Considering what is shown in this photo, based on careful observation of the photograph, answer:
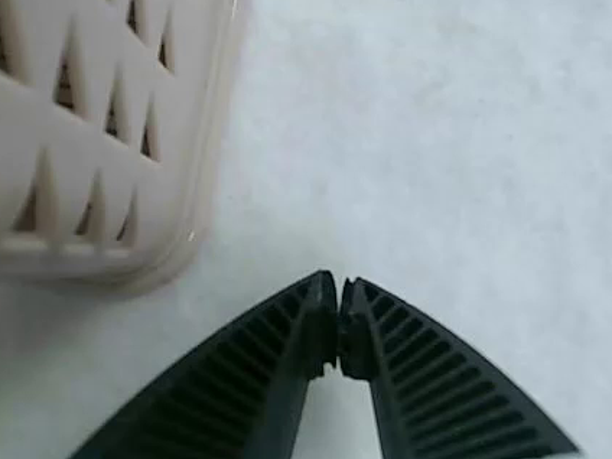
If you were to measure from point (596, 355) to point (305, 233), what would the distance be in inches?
2.61

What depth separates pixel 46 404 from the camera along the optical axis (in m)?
0.142

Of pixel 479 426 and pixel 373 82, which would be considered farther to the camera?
pixel 373 82

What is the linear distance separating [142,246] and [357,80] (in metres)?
0.056

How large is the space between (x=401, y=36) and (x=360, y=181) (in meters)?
0.033

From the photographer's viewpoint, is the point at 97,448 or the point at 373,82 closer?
the point at 97,448

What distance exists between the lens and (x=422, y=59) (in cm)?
13.9

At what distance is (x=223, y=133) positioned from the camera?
14.2cm

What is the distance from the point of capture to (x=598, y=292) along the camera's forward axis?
134 millimetres

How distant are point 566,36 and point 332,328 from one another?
0.266 feet

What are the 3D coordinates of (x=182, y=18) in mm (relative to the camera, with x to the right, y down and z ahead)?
(-24, -41, 126)

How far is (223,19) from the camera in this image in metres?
0.142

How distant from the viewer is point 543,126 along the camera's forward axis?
0.136 metres

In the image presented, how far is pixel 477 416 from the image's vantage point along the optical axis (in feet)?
0.292

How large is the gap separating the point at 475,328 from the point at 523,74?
56 mm

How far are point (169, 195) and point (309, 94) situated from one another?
1.44 inches

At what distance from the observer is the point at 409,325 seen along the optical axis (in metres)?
0.109

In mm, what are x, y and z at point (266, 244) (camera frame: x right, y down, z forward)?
(-8, 3, 140)

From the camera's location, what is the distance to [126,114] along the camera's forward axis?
11.2cm

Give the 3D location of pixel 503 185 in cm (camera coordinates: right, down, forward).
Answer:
(4.2, -0.9, 13.6)
